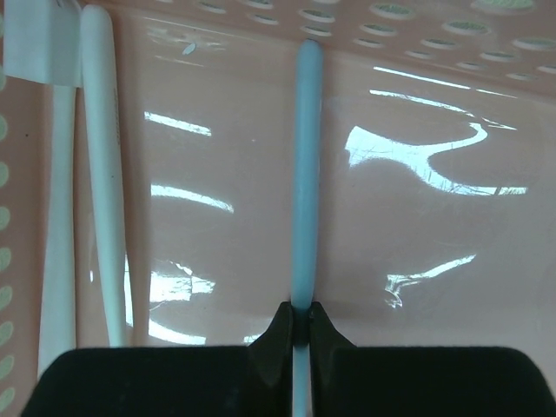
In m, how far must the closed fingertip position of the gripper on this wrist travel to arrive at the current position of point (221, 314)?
0.034

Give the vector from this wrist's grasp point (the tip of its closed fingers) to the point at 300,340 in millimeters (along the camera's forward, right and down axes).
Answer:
(-51, -4, -4)

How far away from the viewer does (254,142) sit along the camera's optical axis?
0.438 ft

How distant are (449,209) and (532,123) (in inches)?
1.59

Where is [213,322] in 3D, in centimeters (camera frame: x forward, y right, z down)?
(15.6, -2.6, 4.7)

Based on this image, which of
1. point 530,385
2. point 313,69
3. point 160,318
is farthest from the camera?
point 160,318

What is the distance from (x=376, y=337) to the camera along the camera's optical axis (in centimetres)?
15.1

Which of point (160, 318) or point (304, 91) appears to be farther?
point (160, 318)

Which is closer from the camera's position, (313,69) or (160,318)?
(313,69)

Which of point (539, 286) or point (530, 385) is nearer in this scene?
point (530, 385)

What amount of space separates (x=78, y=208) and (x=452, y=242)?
13.9cm

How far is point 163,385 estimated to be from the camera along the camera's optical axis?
32 mm

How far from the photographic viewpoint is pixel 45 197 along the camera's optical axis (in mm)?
139

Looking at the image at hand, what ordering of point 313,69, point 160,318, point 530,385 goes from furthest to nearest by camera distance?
point 160,318, point 313,69, point 530,385

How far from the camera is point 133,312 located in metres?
0.154

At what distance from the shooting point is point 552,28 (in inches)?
2.43

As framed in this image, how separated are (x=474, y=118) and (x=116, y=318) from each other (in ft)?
0.490

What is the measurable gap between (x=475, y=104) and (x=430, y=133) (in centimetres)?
1.7

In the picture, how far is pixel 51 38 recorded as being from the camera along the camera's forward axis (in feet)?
0.365

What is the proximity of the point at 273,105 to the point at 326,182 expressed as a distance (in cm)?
3.3

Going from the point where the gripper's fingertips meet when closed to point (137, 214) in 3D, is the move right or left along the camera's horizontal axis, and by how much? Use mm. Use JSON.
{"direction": "left", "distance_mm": 61}

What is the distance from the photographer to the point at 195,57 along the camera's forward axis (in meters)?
0.127

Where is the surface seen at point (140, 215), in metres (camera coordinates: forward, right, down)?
(0.145, -0.051, 0.003)

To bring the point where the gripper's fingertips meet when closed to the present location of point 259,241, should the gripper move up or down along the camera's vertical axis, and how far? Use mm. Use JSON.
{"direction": "up", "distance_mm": 25}

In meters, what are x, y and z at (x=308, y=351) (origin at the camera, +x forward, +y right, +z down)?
(0.087, 0.007, 0.033)

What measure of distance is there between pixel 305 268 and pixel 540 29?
0.098 m

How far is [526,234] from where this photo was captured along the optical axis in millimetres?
134
